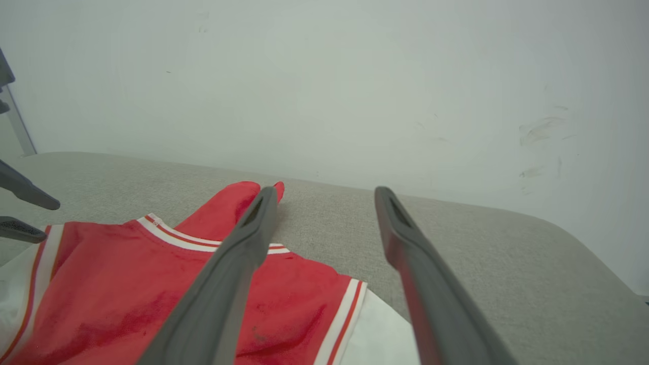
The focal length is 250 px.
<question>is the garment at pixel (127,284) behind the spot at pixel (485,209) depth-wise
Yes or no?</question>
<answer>No.</answer>
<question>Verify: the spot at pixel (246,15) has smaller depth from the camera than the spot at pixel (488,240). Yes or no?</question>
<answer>No.</answer>
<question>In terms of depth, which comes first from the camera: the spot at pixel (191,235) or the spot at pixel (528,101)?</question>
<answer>The spot at pixel (191,235).</answer>
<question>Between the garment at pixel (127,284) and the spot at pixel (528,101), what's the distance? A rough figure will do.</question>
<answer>About 68 cm.</answer>
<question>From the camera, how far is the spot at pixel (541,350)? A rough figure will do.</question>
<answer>About 20 cm.</answer>
